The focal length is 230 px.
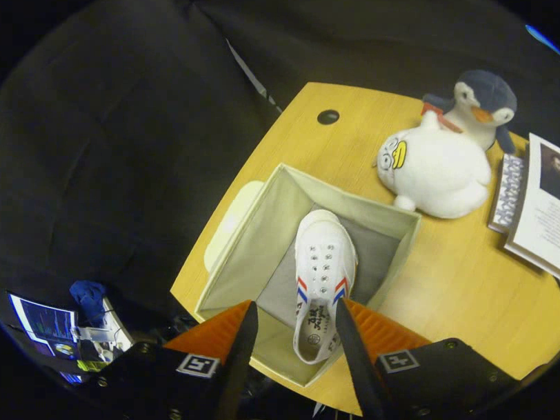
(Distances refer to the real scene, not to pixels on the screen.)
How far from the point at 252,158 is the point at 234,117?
17.33 inches

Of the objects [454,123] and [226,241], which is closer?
[454,123]

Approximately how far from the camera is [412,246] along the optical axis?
19.1 cm

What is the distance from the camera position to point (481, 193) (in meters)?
0.24

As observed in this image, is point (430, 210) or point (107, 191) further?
point (107, 191)

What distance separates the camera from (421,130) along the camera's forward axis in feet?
0.95

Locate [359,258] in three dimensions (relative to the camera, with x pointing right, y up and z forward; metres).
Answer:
(0.137, -0.096, 0.365)

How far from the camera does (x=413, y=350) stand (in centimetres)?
6.2

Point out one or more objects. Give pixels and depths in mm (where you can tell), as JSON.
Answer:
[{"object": "white plush toy", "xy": [433, 174], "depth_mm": 264}, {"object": "pale lid", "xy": [226, 226], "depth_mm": 542}, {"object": "screen", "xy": [47, 323]}, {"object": "open beige fabric storage box", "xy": [233, 261], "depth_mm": 304}, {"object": "table", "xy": [467, 302], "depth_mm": 248}, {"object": "penguin plush", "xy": [485, 105]}]

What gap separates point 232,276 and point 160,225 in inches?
29.05

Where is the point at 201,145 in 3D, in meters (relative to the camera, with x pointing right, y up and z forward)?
(-0.323, 0.304, 0.857)

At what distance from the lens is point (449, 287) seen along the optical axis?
10.90 inches

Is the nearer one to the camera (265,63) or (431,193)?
(431,193)

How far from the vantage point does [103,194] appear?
639mm

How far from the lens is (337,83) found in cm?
59.7

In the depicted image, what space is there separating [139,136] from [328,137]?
0.64m

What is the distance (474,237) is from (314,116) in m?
0.50

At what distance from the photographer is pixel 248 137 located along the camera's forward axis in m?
1.00
